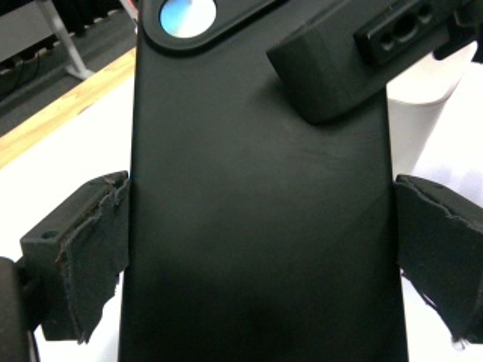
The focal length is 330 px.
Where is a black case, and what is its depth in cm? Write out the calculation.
Location: (263, 278)
Edge pixels: (133, 181), (391, 181)
Apparent size = 391 - 133 = 258 px
Actual size: about 7.0 cm
Distance = focal length * actual size / apparent size = 330 * 7.0 / 258 = 9.0 cm
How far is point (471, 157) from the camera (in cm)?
27.8
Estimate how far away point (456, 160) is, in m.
0.28
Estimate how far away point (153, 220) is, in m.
0.09
